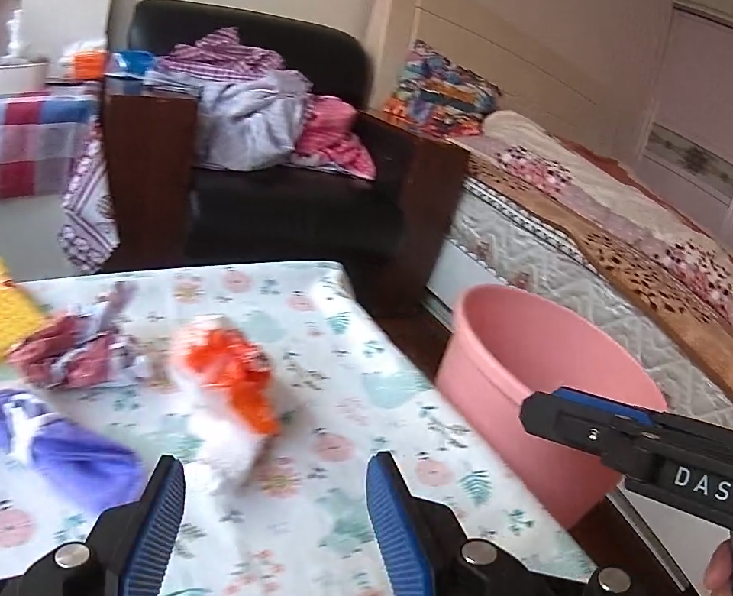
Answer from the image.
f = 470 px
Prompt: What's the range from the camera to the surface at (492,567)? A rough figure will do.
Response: 3 inches

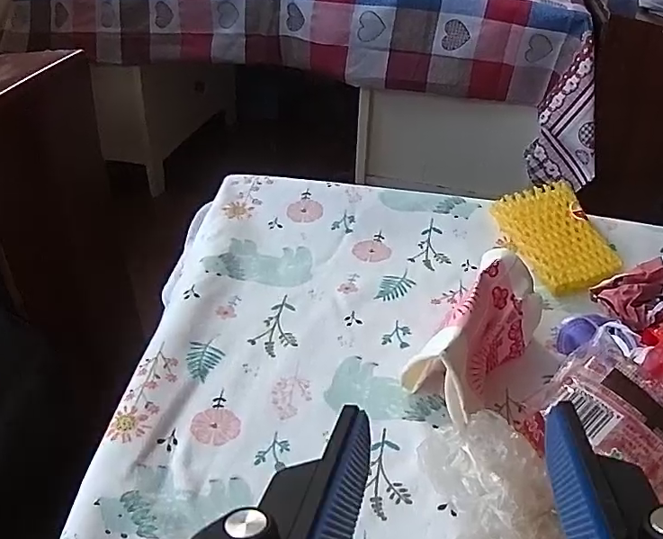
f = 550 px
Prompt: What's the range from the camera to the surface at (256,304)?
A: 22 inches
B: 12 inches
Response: B: 12 inches

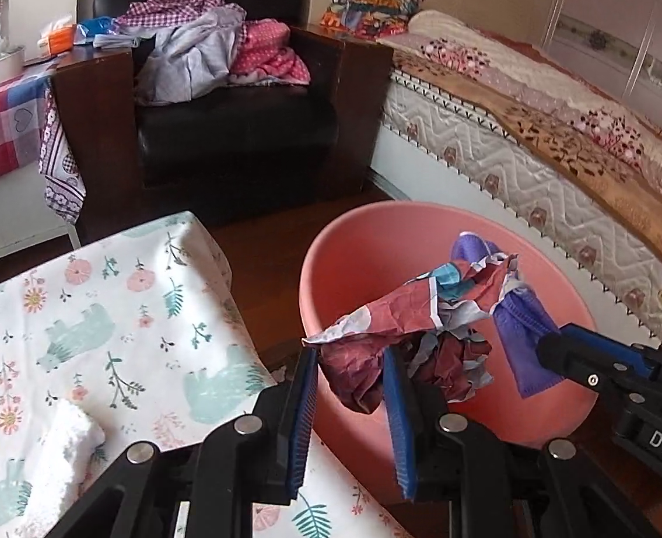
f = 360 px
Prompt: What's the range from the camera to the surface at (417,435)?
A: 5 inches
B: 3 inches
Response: B: 3 inches

